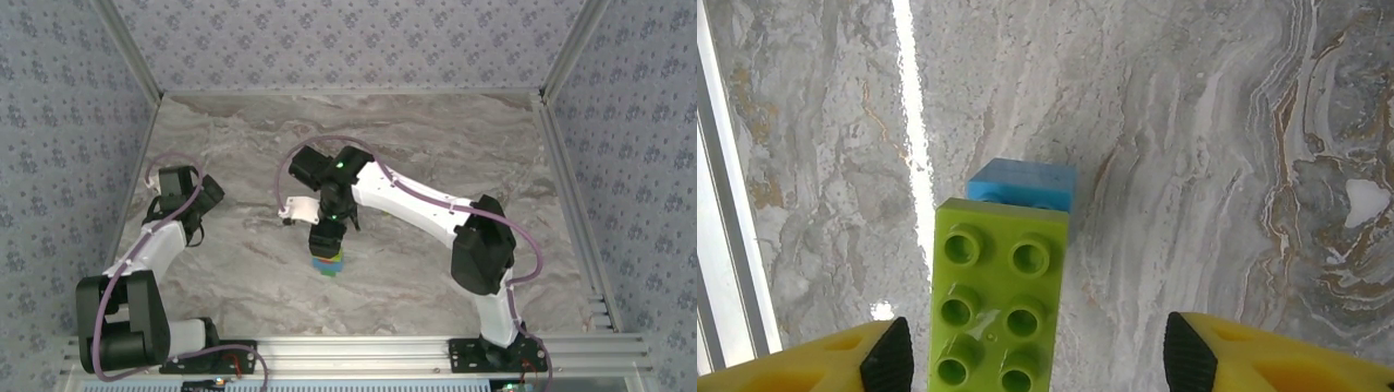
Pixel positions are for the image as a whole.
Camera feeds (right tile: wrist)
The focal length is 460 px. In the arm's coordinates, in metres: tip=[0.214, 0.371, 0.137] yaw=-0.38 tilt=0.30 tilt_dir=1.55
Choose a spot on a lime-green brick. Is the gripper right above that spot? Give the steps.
Lime-green brick: at (999, 322)
Going straight down, the gripper lands at: (1042, 304)
Error right in the image ≈ -0.011 m
Error up in the image ≈ -0.005 m
Image right, in the arm's axes = (cos(yaw), sin(yaw)) = (cos(-0.38), sin(-0.38)) = (0.929, -0.371)
Image up, in the arm's axes = (-sin(yaw), cos(yaw)) = (0.371, 0.929)
Move = error right × image right + error up × image up = -0.011 × (0.929, -0.371) + (-0.005) × (0.371, 0.929) = (-0.012, -0.001) m
New position = tip + move = (0.214, 0.371) + (-0.012, -0.001) = (0.202, 0.370) m
Length of the move = √((-0.012)² + (-0.001)²) = 0.012 m
Lined up (within 0.02 m)? 0.012 < 0.02, so yes
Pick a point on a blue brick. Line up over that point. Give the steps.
Blue brick: at (1024, 183)
Going straight down, the gripper lands at: (1042, 304)
Error right in the image ≈ -0.010 m
Error up in the image ≈ 0.020 m
Image right, in the arm's axes = (cos(yaw), sin(yaw)) = (cos(-0.38), sin(-0.38)) = (0.929, -0.371)
Image up, in the arm's axes = (-sin(yaw), cos(yaw)) = (0.371, 0.929)
Move = error right × image right + error up × image up = -0.010 × (0.929, -0.371) + 0.020 × (0.371, 0.929) = (-0.002, 0.022) m
New position = tip + move = (0.214, 0.371) + (-0.002, 0.022) = (0.212, 0.393) m
Length of the move = √((-0.002)² + 0.022²) = 0.022 m
Lined up before the move (within 0.02 m)? 0.022 ≥ 0.02, so no
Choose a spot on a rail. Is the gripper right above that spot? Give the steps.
Rail: at (702, 186)
Going straight down, the gripper lands at: (1042, 304)
Error right in the image ≈ -0.189 m
Error up in the image ≈ 0.003 m
Image right, in the arm's axes = (cos(yaw), sin(yaw)) = (cos(-0.38), sin(-0.38)) = (0.929, -0.371)
Image up, in the arm's axes = (-sin(yaw), cos(yaw)) = (0.371, 0.929)
Move = error right × image right + error up × image up = -0.189 × (0.929, -0.371) + 0.003 × (0.371, 0.929) = (-0.174, 0.073) m
New position = tip + move = (0.214, 0.371) + (-0.174, 0.073) = (0.040, 0.444) m
Length of the move = √((-0.174)² + 0.073²) = 0.189 m
Lined up (within 0.02 m)? 0.189 ≥ 0.02, so no
